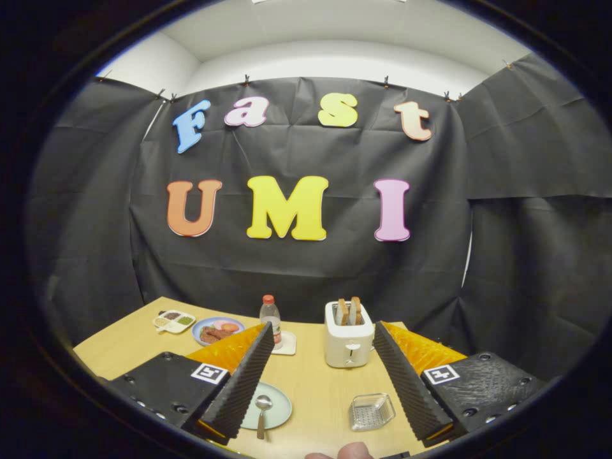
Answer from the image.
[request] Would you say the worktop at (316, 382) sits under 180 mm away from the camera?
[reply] No.
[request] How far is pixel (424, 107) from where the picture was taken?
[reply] 814 mm or so.
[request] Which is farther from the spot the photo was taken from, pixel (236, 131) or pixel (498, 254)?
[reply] Farther: pixel (236, 131)
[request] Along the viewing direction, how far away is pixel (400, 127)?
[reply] Its depth is about 844 mm.
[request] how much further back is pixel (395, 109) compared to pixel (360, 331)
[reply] Pixel (395, 109) sits 397 mm further back.
